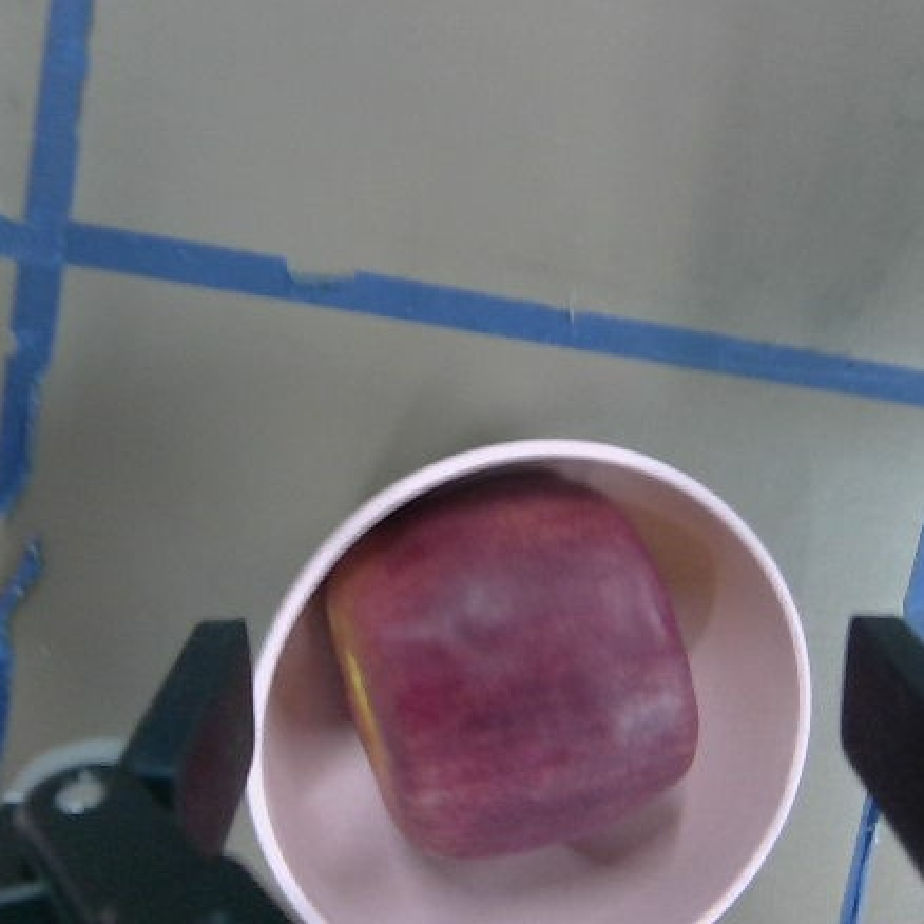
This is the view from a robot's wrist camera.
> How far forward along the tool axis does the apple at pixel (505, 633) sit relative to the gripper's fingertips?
3.0 centimeters
